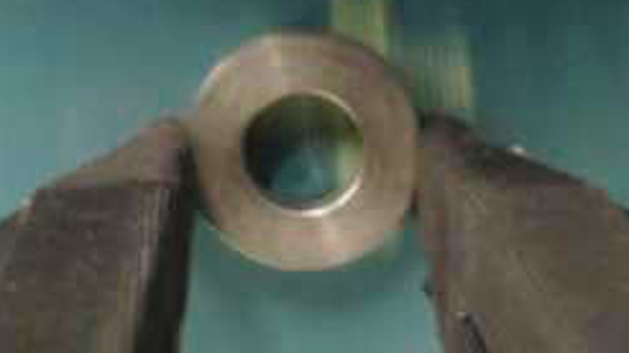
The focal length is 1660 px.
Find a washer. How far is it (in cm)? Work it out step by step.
Position in the image: (310, 231)
Edges: (298, 33), (310, 270)
Apparent size = sqrt((310 - 298)^2 + (270 - 33)^2) = 237 px
Real size: about 2.3 cm
Depth = focal length * real size / apparent size = 1660 * 2.3 / 237 = 16.1 cm
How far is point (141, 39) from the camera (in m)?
0.16
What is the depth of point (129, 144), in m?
0.15
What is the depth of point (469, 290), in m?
0.13
